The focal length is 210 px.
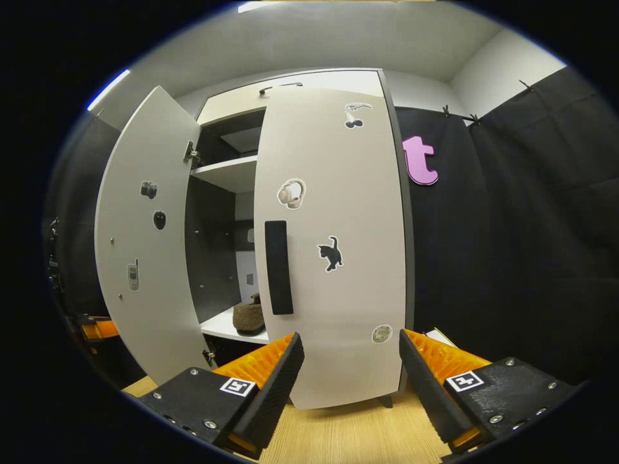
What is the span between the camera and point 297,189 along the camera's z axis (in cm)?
38.0

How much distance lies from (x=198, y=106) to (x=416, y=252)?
1.108 meters

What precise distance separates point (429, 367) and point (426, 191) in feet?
3.169

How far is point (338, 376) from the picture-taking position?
35.8 cm

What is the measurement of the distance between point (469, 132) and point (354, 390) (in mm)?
1528

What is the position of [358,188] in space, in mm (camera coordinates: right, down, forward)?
(90, -94, 377)

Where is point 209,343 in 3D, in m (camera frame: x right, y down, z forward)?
(-0.315, 0.360, 0.479)

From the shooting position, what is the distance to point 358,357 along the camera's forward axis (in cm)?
35.7

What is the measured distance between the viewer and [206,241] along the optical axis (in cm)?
59.2

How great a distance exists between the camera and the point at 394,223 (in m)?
0.369

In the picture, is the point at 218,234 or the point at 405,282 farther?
the point at 218,234

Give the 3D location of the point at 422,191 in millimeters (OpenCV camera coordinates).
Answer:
(523, -223, 854)

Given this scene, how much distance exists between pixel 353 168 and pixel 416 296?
0.765 meters

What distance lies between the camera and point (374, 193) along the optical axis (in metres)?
0.375

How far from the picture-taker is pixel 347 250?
37.0 centimetres

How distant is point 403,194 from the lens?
372 millimetres

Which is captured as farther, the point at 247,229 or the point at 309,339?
the point at 247,229

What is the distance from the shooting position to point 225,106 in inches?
19.13

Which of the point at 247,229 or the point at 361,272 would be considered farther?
the point at 247,229

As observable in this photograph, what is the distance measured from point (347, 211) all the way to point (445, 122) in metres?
1.108

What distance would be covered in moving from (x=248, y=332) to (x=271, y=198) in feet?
1.199

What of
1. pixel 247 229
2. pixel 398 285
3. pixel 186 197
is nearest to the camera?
pixel 398 285

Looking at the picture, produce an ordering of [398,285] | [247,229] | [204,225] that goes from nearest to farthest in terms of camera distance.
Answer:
1. [398,285]
2. [204,225]
3. [247,229]
